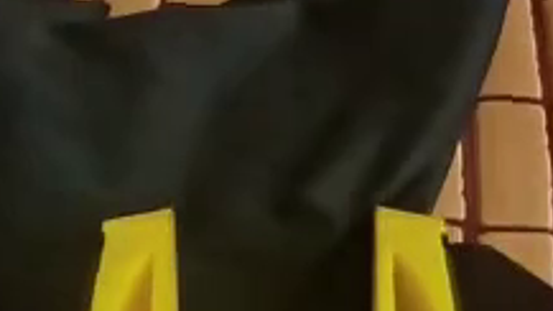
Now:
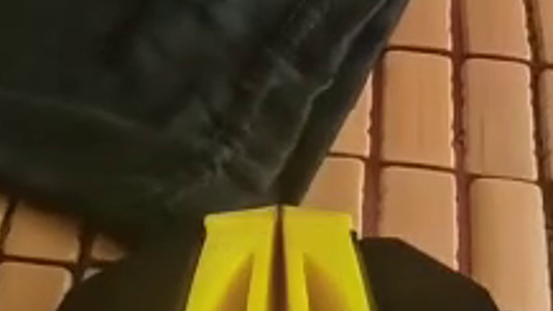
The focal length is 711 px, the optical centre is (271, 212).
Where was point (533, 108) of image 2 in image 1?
out of view
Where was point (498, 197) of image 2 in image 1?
out of view
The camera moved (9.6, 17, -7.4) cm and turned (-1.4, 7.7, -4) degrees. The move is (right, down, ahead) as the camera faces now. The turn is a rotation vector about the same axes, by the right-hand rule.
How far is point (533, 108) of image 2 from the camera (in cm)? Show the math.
Same point in image 1: out of view, so can't triangulate
Estimated depth ≈ 19.0 cm
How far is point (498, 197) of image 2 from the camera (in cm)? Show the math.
Same point in image 1: out of view, so can't triangulate
Estimated depth ≈ 17.8 cm
